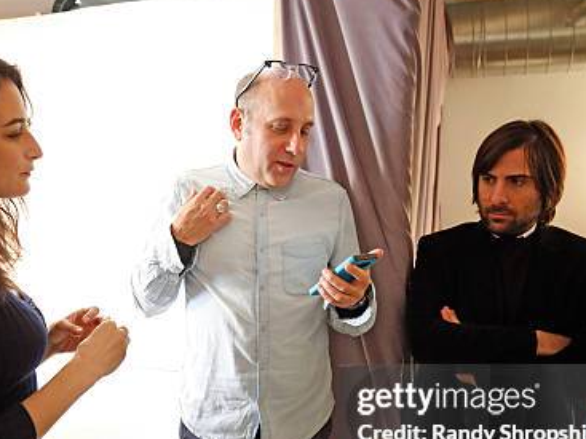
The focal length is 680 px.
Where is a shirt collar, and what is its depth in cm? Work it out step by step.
Position in the image: (249, 184)
Edge pixels: (227, 173), (288, 193)
Apparent size = √((288 - 227)² + (193 - 173)²) = 64 px
Actual size ≈ 13.6 cm
Depth = focal length × actual size / apparent size = 680 × 13.6 / 64 = 144.5 cm
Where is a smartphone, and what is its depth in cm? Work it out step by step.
Position in the image: (347, 275)
Edge pixels: (308, 292), (372, 254)
Apparent size = √((372 - 308)² + (292 - 254)²) = 74 px
Actual size ≈ 14.2 cm
Depth = focal length × actual size / apparent size = 680 × 14.2 / 74 = 130.5 cm
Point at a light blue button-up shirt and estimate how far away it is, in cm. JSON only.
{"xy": [254, 308], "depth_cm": 141.0}
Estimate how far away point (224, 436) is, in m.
1.424
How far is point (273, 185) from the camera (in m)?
1.410
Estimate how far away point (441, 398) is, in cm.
161.9
